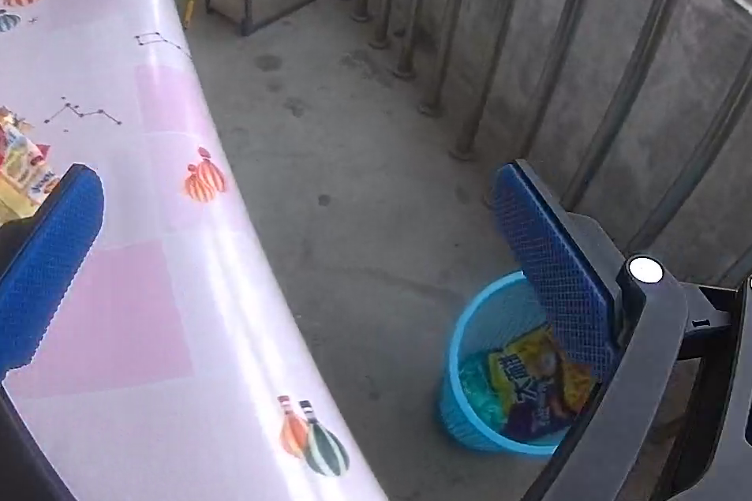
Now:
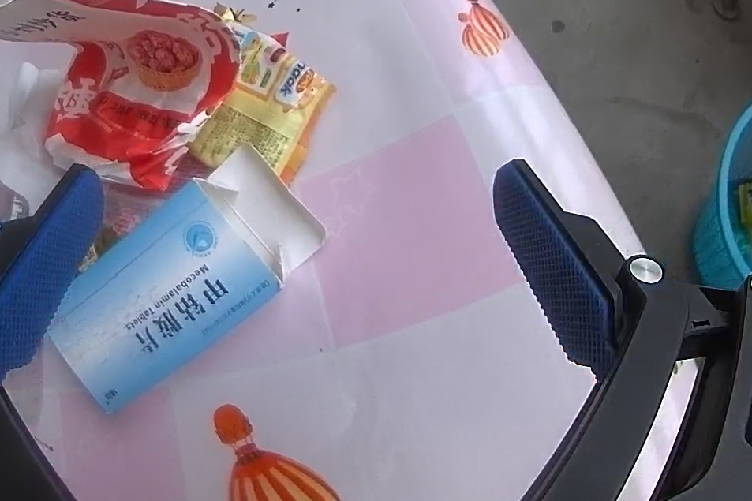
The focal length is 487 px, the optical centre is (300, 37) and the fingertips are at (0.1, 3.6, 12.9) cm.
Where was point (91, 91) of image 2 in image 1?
out of view
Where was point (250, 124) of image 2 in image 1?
[4, 208]
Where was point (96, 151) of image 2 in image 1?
out of view
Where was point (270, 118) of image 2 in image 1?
[19, 207]
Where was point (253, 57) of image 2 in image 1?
[19, 157]
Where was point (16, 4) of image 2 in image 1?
out of view
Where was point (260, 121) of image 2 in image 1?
[12, 208]
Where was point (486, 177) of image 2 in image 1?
[177, 292]
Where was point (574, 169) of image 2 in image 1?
[260, 304]
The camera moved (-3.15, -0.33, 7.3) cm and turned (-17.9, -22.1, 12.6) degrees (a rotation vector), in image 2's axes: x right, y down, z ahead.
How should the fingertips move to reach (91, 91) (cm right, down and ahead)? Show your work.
Same point in image 1: out of view, so can't triangulate
Depth by eye ≈ 32.7 cm
Right of the camera ≈ -15.1 cm
Down from the camera ≈ 3.9 cm
From the fingertips = (right, down, depth) - fingertips = (-15.1, 3.9, 32.7) - (0.1, 3.6, 12.9) = (-15.2, 0.3, 19.8) cm
Between the fingers? no
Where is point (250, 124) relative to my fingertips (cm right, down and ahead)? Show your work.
Same point in image 1: (4, 208)
Lens distortion: too large to triangulate
Depth by eye ≈ 26.8 cm
Right of the camera = (x - centre x) × depth / focal length = (250 - 300) × 26.8 / 487 = -2.8 cm
Down from the camera = (y - centre y) × depth / focal length = (124 - 37) × 26.8 / 487 = 4.8 cm
From the fingertips = (right, down, depth) - fingertips = (-2.8, 4.8, 26.8) - (0.1, 3.6, 12.9) = (-2.9, 1.2, 13.9) cm
Between the fingers? no
